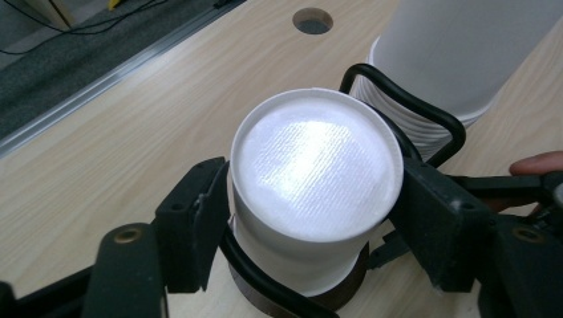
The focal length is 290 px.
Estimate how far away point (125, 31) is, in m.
1.235
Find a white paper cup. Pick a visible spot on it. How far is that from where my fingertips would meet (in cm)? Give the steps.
Where the fingertips would meet: at (306, 178), depth ≈ 11.4 cm
White paper cup: at (318, 158), depth ≈ 8.5 cm
Forward = object depth − fingertip depth = 8.5 − 11.4 = -2.9 cm
Right of the fingertips ≈ 0.1 cm
Down from the fingertips ≈ -0.8 cm
Total distance = √(forward² + right² + down²) = √((-2.9)² + 0.1² + (-0.8)²) = 3.0 cm
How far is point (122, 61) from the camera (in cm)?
115.4
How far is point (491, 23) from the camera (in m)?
0.111
